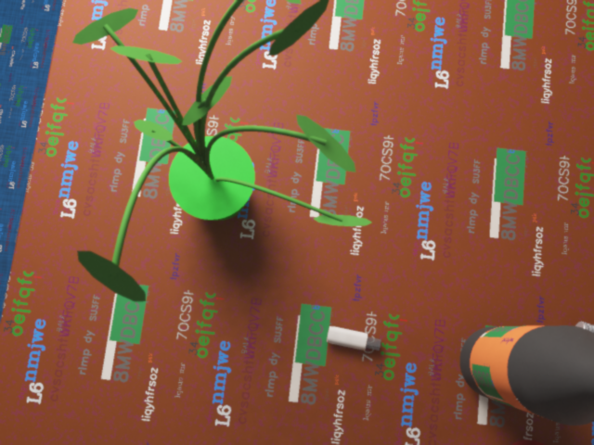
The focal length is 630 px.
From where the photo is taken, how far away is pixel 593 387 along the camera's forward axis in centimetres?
42.1

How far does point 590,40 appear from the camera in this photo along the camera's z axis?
73.4 centimetres

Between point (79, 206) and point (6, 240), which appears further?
point (6, 240)

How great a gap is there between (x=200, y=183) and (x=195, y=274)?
115 millimetres

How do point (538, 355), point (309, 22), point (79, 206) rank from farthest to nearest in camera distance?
1. point (79, 206)
2. point (538, 355)
3. point (309, 22)

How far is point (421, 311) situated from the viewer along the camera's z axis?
0.680m

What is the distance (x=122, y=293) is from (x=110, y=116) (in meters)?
0.425

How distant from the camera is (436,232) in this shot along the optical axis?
2.278ft

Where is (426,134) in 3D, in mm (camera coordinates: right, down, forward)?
(147, -100, 713)

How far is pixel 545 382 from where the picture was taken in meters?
0.467

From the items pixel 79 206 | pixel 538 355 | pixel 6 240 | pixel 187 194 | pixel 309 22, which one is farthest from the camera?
pixel 6 240

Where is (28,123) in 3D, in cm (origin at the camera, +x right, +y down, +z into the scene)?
(-64.3, -23.6, 150.1)

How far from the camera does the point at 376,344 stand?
662mm

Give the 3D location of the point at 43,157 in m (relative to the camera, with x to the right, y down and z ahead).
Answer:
(-0.285, -0.074, 0.706)

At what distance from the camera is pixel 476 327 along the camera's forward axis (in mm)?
677

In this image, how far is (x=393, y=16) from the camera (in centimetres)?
73.8

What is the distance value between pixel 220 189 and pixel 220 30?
0.861 feet

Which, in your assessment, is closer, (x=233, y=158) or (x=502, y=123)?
(x=233, y=158)

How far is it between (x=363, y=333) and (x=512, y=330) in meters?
0.160

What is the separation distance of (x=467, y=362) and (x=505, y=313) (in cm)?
7.8

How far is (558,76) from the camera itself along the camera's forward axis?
726 mm

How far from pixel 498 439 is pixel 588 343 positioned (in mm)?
240
